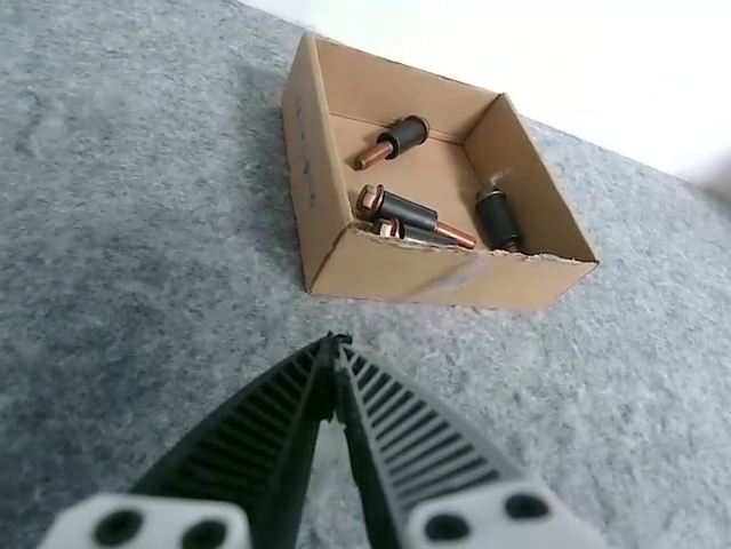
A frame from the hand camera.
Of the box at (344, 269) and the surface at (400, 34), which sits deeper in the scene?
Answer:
the surface at (400, 34)
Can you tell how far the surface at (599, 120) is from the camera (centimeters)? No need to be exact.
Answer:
48 centimeters
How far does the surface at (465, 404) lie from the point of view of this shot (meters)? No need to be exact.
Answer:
0.24 meters
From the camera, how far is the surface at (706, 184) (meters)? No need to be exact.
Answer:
0.54 meters
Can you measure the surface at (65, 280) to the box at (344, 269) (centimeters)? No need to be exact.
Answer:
11 centimeters
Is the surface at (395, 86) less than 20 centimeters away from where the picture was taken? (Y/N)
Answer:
N
